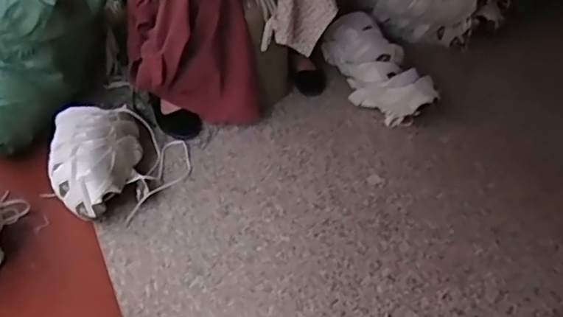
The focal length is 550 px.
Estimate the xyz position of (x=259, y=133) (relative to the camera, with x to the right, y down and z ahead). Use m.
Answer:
(-0.057, -0.064, 1.425)

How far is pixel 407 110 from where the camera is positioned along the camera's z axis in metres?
1.394

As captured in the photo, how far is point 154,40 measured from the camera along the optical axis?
1313 mm

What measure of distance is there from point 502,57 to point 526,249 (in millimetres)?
863

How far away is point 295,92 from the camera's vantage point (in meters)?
1.562

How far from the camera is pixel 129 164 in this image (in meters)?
1.239

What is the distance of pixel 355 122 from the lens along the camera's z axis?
1443 mm

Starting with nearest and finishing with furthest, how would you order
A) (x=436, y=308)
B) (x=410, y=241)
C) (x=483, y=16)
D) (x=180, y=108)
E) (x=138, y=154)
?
(x=436, y=308) → (x=410, y=241) → (x=138, y=154) → (x=180, y=108) → (x=483, y=16)

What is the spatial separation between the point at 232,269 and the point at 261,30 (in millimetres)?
599

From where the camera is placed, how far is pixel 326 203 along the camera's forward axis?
1.232m

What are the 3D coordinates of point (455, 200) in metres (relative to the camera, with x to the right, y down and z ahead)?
(0.392, 0.094, 1.235)

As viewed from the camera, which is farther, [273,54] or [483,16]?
[483,16]

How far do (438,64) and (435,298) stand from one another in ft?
3.160

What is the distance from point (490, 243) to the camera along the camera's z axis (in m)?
1.119

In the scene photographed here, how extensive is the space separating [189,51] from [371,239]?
0.602 m

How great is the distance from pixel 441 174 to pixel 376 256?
338 mm

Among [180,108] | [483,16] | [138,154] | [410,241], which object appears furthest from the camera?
[483,16]

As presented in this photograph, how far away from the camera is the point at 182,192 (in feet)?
4.126

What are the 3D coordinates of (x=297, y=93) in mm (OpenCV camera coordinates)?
(45, -186, 1561)

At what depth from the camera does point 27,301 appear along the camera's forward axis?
102.8 cm

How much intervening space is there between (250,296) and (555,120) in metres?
1.185

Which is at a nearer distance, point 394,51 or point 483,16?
point 394,51
